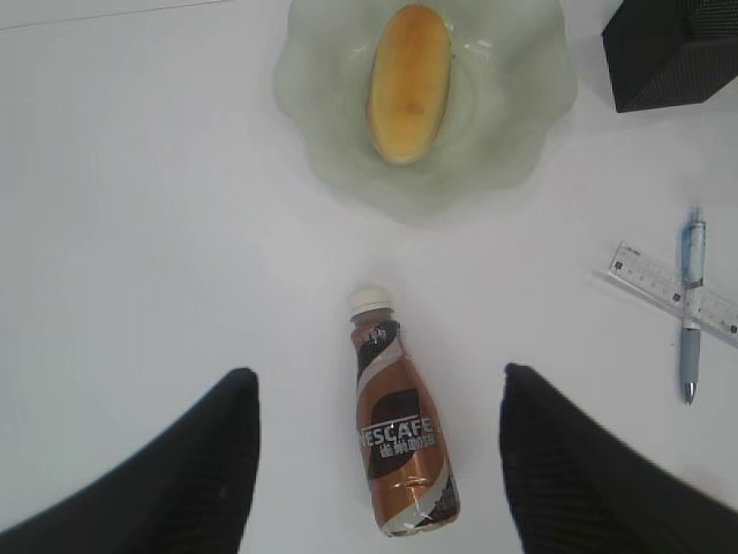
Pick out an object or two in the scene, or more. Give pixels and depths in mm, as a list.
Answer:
- coffee bottle (398,434): 372 mm
- desk (138,231): 456 mm

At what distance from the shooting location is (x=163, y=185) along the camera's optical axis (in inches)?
18.16

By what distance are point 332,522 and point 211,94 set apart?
1.147 feet

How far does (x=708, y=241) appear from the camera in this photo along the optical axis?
17.53 inches

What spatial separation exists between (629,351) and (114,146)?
438mm

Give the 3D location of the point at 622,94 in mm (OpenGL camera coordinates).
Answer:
(200, 130, -453)

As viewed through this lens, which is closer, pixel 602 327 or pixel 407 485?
pixel 407 485

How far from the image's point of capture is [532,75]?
17.22 inches

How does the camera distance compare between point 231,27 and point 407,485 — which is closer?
point 407,485

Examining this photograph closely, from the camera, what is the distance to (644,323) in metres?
0.437

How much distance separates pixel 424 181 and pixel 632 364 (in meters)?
0.210

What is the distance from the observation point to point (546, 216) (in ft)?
1.480

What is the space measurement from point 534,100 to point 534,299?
152mm

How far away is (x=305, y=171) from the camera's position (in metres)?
0.461

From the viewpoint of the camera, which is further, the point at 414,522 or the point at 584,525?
the point at 414,522

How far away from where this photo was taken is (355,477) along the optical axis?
424mm

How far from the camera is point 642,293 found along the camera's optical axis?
440 mm

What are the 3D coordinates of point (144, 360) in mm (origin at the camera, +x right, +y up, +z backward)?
(-174, -79, -440)
